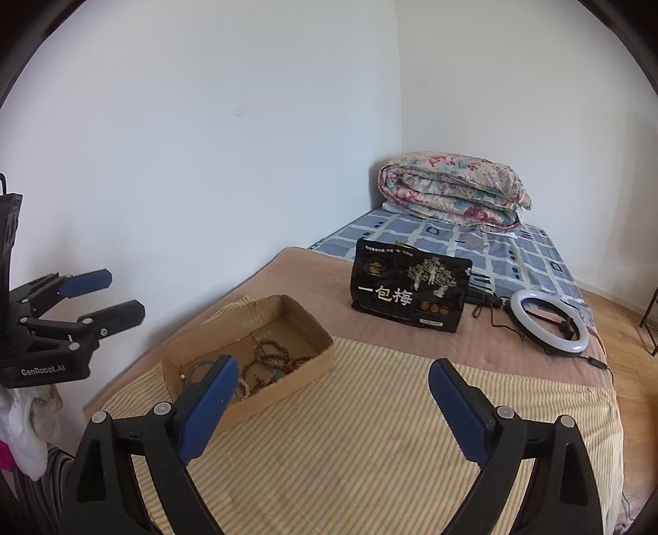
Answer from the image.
Measured from the camera, the black snack bag @ <411, 296> is 0.481 m away.
From the viewpoint of this photo, point <254, 435> is 0.302 m away.
From the viewpoint of this photo, point <415, 94> is 1.180 m away.
From the lens, the shallow cardboard box @ <288, 381> is about 0.333 m away.
Between point <423, 76> and point <437, 415>, the one lying at greater depth is point <423, 76>.
The range from the camera to point <228, 210> is 0.547 m.
The picture puts point <388, 157> at a depth of 1.295 m.
In this image, the depth of point <160, 129> is roughly 0.329 m.
